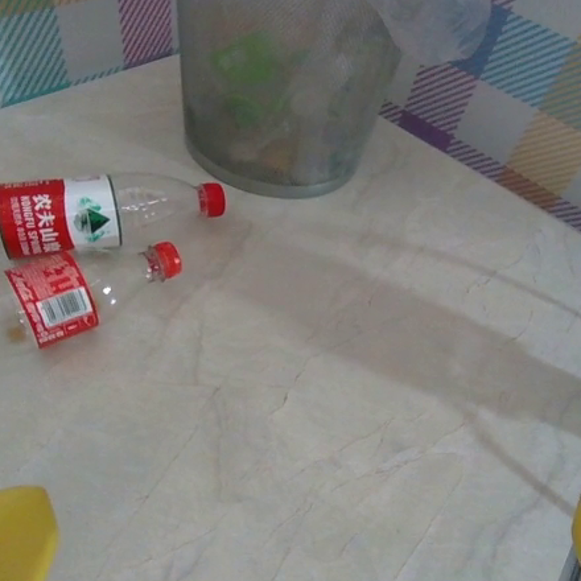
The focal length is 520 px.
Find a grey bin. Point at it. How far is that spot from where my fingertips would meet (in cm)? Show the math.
Where the fingertips would meet: pixel (313, 513), depth ~ 9.3 cm
Grey bin: pixel (284, 98), depth ~ 48.1 cm
Forward = object depth - fingertip depth = 48.1 - 9.3 = 38.8 cm
Right of the fingertips ~ -2.4 cm
Down from the fingertips ~ -23.9 cm
Straight-line distance = sqrt(forward**2 + right**2 + down**2) = sqrt(38.8**2 + (-2.4)**2 + (-23.9)**2) = 45.6 cm
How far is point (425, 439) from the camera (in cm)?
41.6
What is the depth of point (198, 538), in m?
0.336
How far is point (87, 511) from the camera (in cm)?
33.2
